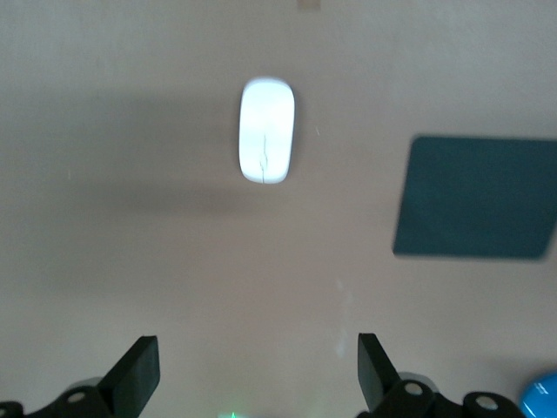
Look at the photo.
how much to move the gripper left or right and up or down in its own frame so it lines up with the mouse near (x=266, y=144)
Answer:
0.006 metres to the left and 0.120 metres up
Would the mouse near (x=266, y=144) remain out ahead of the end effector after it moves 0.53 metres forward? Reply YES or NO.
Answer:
NO
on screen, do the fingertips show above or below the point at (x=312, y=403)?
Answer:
above
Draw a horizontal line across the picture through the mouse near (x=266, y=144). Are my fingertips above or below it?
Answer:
below
